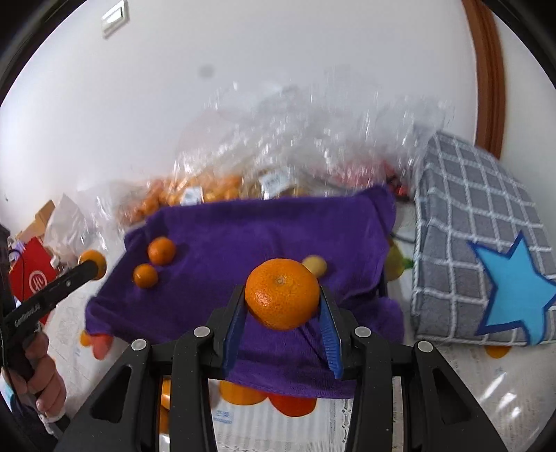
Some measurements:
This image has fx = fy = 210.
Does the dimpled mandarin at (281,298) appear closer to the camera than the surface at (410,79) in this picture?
yes

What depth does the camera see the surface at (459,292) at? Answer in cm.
Somewhere near 14.0 centimetres.

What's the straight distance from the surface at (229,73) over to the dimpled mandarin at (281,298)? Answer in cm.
I'd say 41.3 centimetres.

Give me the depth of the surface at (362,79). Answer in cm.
It's about 18.5 centimetres away.

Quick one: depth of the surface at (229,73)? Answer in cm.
Close to 31.3 centimetres.

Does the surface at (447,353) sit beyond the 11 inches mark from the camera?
no

